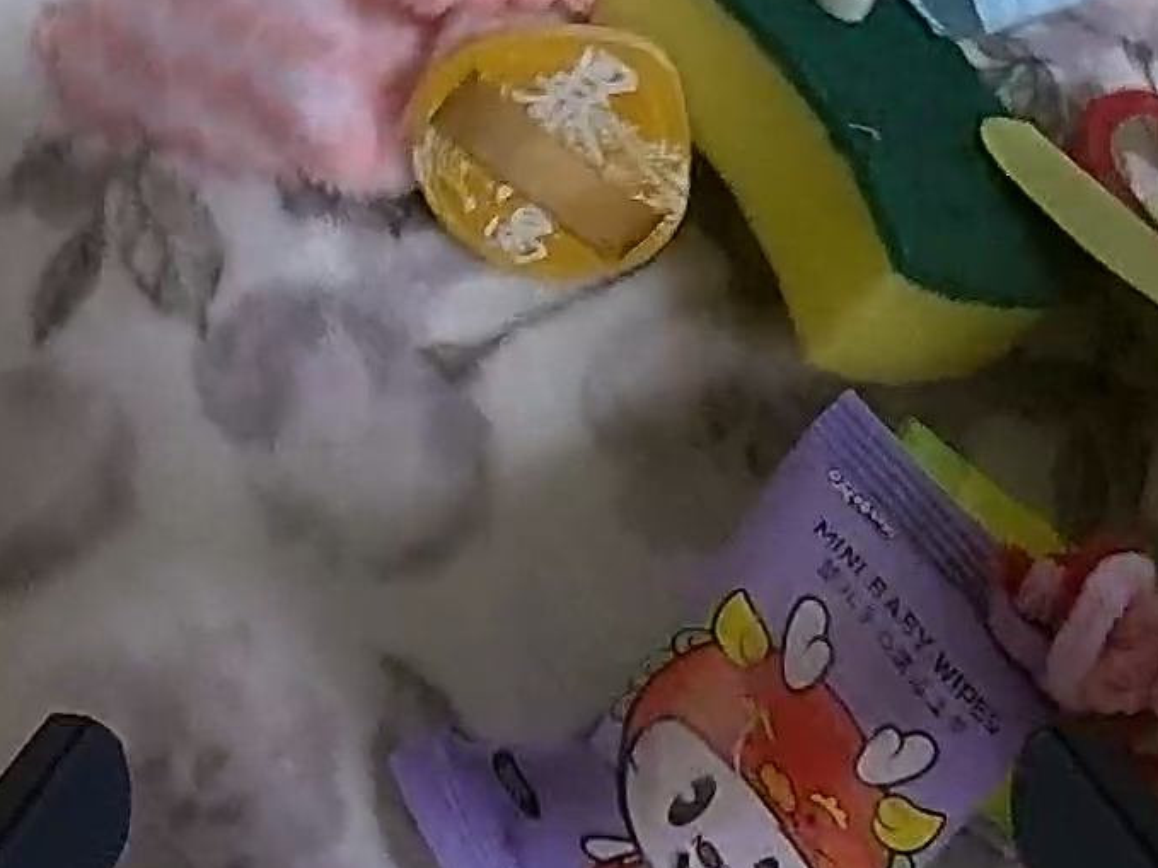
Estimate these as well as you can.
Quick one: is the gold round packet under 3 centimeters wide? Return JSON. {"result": false}
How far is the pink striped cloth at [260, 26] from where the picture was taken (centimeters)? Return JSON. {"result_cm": 18.4}
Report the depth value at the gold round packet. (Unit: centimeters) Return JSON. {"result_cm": 17.8}
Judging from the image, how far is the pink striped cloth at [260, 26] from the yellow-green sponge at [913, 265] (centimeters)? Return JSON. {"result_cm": 12.7}
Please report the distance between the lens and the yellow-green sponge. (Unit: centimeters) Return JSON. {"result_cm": 14.8}
